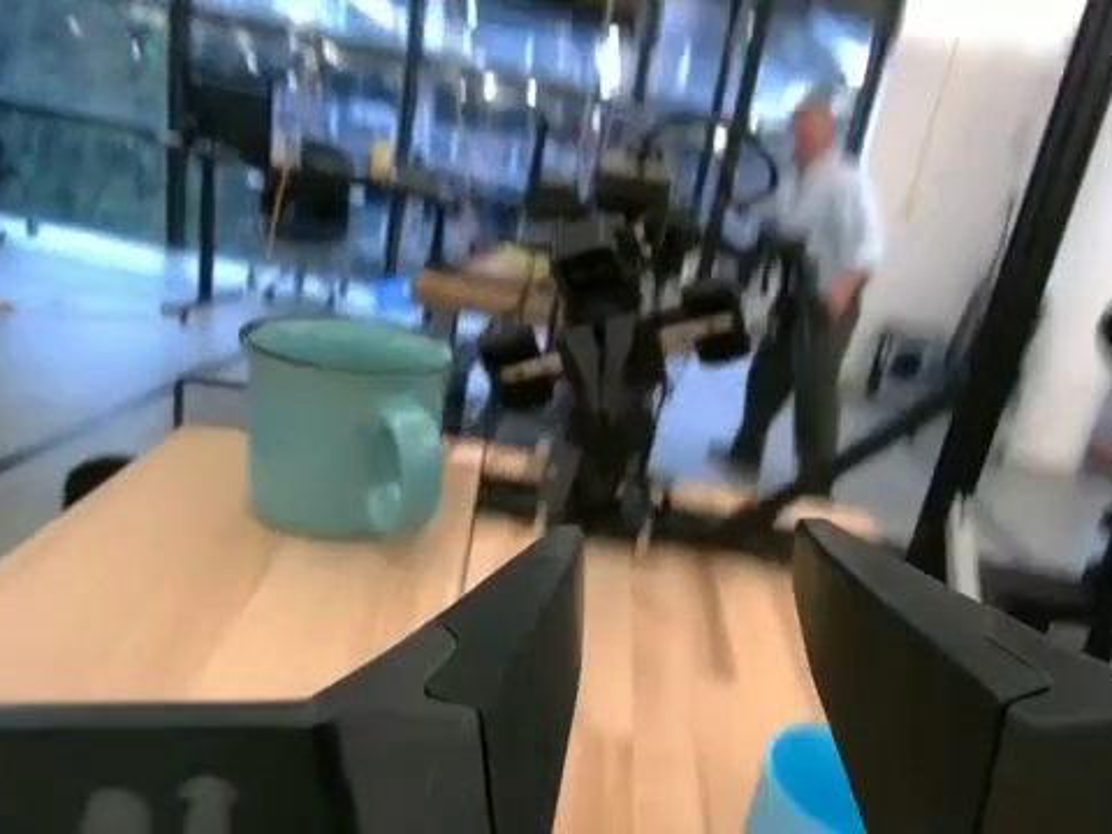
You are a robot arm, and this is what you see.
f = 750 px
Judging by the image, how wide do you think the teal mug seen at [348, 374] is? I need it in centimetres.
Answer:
Close to 9.6 centimetres.
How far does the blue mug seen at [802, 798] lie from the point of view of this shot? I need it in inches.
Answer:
Roughly 15.8 inches.
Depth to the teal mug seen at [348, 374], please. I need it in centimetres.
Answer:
Its depth is about 36.6 centimetres.
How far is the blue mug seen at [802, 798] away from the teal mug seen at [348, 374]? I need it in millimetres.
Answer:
Approximately 325 millimetres.
